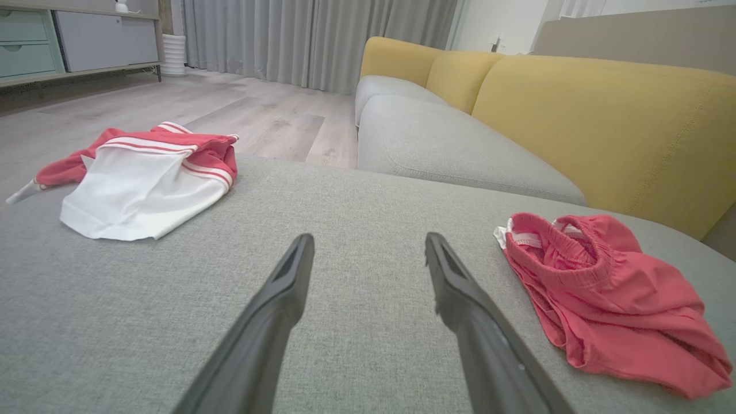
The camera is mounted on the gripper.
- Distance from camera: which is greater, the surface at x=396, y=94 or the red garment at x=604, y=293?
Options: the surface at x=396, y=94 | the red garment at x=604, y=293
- the surface at x=396, y=94
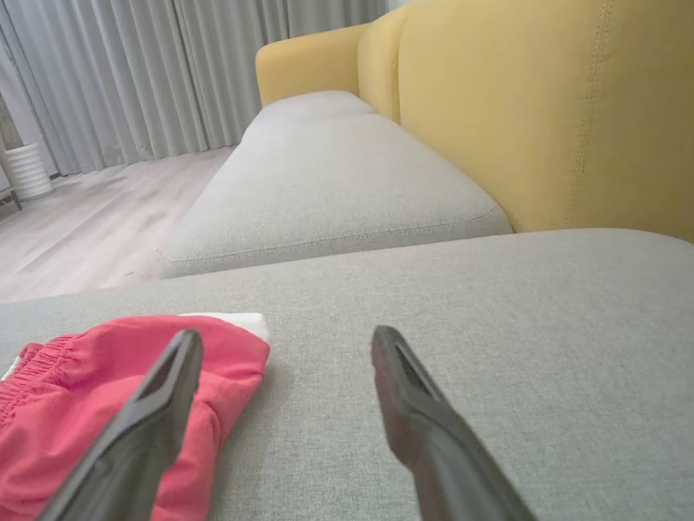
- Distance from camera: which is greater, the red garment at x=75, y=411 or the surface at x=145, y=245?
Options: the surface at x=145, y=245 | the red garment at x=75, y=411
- the surface at x=145, y=245
